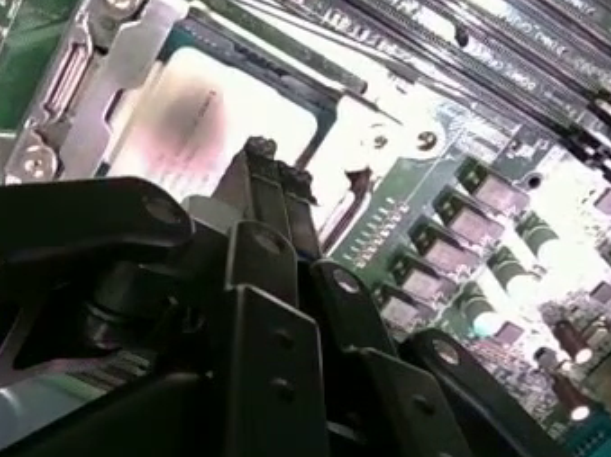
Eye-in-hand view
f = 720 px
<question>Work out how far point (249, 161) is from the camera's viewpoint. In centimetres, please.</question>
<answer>15.1 cm</answer>
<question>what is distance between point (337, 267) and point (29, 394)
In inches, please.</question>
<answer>4.6 in</answer>
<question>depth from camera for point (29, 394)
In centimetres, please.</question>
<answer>19.7 cm</answer>
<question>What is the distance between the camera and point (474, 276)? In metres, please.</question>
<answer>0.206 m</answer>
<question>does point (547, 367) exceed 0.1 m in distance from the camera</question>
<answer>yes</answer>
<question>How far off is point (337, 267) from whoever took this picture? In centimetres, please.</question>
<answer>12.8 cm</answer>
